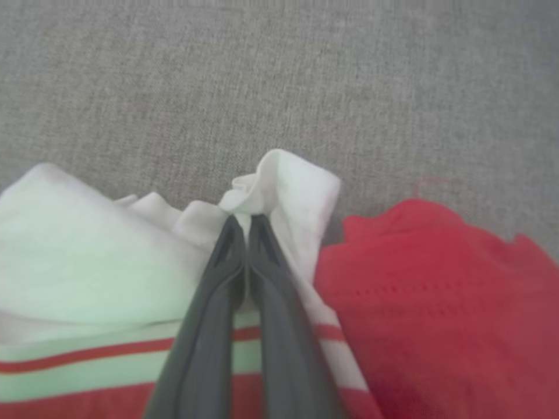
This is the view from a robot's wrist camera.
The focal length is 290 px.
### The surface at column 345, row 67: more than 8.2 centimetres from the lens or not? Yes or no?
Yes.

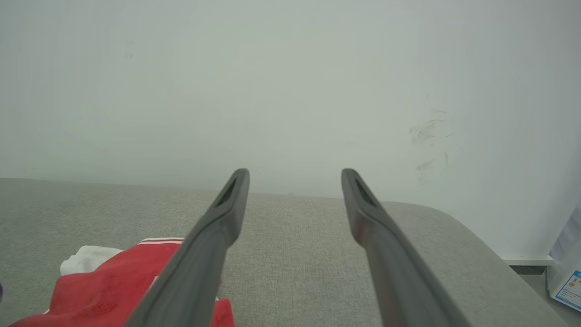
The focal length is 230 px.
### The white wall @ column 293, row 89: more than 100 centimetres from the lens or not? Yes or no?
No.

